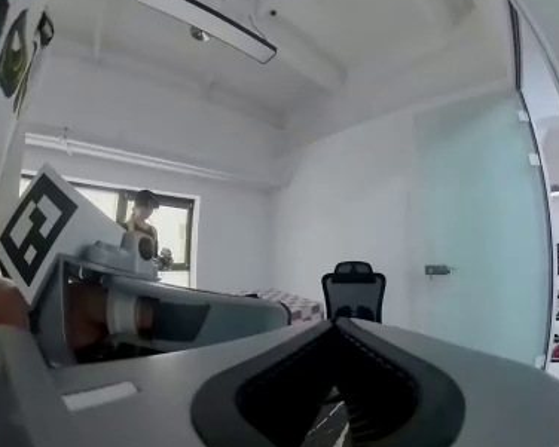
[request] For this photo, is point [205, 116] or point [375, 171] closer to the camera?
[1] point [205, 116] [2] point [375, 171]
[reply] 2
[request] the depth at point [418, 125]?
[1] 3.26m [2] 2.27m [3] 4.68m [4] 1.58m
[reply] 4
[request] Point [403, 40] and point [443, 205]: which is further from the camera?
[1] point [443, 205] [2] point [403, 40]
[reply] 2
